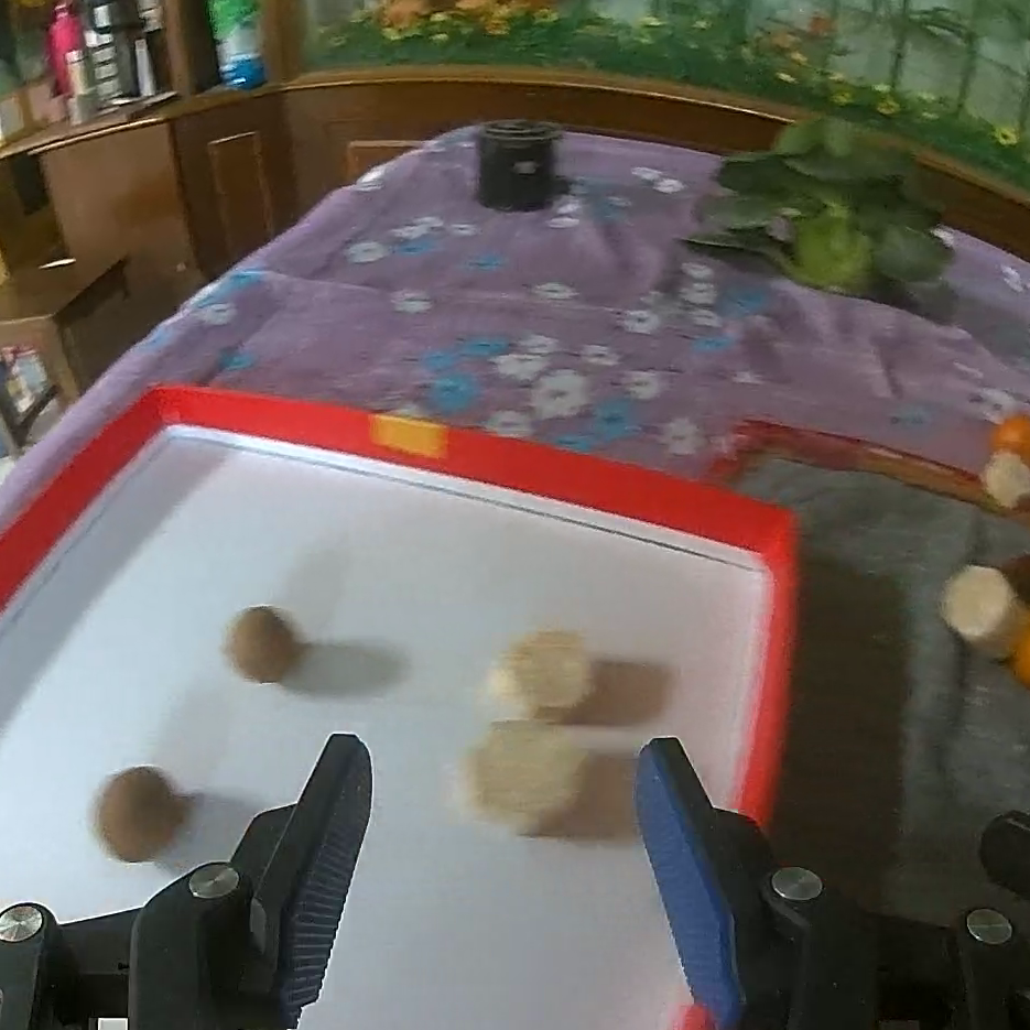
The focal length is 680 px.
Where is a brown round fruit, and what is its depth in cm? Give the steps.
Location: (267, 647)
Endpoints: (235, 619), (289, 673)
Span in the image = √((289 - 235)² + (673 - 619)²) = 76 px
Physical span ≈ 2.1 cm
Depth = focal length × physical span / span in the image = 680 × 2.1 / 76 = 18.8 cm
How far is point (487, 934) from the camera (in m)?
0.15
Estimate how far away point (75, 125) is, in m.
1.02
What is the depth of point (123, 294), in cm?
110.9
